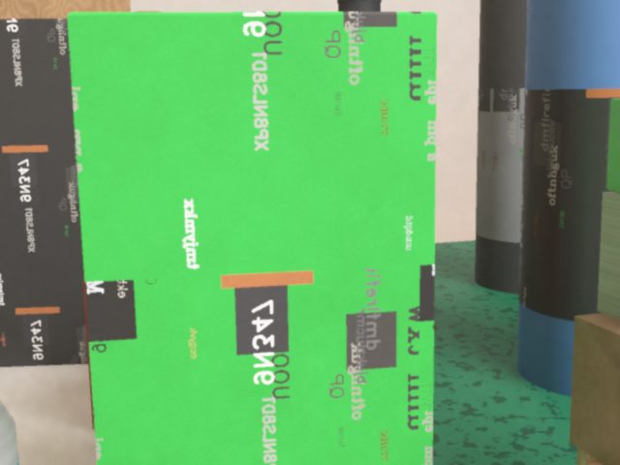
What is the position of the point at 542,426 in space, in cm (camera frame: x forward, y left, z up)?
(37.9, -10.8, -9.1)

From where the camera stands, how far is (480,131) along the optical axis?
63.4cm

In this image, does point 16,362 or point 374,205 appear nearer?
point 374,205

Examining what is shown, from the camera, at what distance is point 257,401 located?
22.2cm

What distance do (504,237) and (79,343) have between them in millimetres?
324

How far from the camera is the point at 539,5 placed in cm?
40.4

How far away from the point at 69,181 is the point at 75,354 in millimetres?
101

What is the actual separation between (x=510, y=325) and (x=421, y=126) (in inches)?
13.81

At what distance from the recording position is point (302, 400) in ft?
0.735

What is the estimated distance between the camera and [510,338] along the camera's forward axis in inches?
20.17

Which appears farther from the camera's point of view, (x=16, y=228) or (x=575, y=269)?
(x=16, y=228)

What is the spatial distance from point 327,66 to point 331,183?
0.030 metres

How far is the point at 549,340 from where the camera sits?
1.375 ft

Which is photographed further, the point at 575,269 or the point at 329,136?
the point at 575,269

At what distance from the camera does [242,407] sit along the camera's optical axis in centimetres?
22.2

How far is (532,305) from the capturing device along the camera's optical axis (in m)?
0.428

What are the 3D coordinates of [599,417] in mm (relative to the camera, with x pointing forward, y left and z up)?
(250, -89, -57)

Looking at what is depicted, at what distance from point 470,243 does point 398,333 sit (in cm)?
61.4

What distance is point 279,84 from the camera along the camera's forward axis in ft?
0.684

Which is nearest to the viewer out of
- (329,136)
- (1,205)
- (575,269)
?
(329,136)

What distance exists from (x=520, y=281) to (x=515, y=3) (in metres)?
0.242

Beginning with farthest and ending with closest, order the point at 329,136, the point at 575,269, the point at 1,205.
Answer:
the point at 1,205 > the point at 575,269 > the point at 329,136

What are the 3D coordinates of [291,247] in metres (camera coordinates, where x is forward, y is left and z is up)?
(0.216, 0.005, -0.004)
